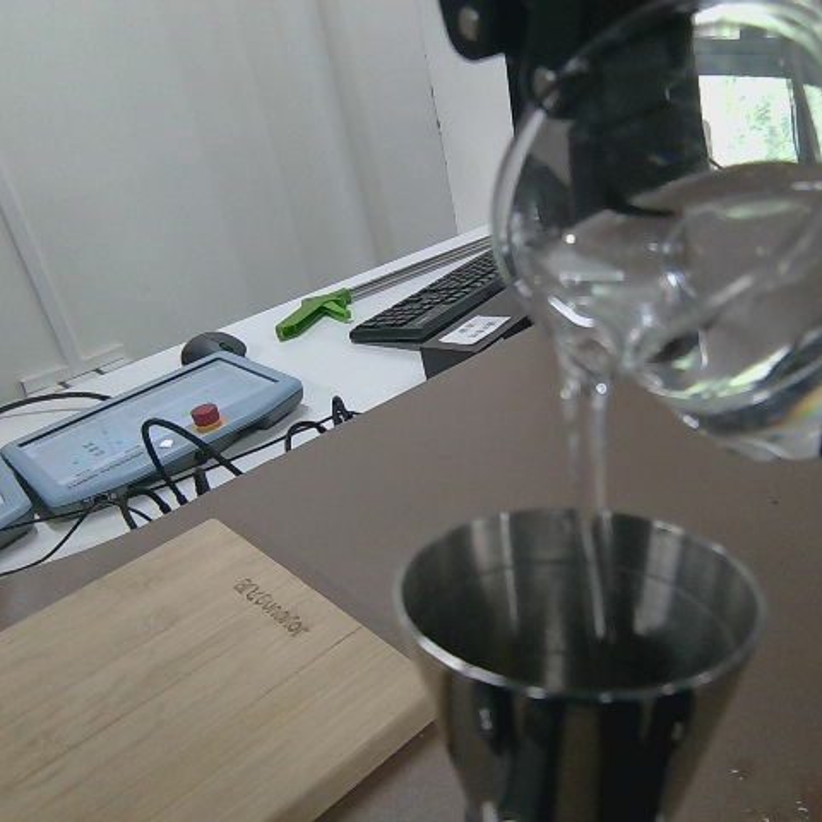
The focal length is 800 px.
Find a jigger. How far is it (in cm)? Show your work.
Pixel: (574, 720)
Endpoints: (418, 665), (742, 665)
Span in pixels = 742 - 418 = 324 px
Physical span ≈ 5.2 cm
Distance = focal length · physical span / span in pixels = 800 · 5.2 / 324 = 12.8 cm
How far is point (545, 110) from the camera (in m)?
0.166
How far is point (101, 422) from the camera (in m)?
0.946
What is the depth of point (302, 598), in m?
0.435
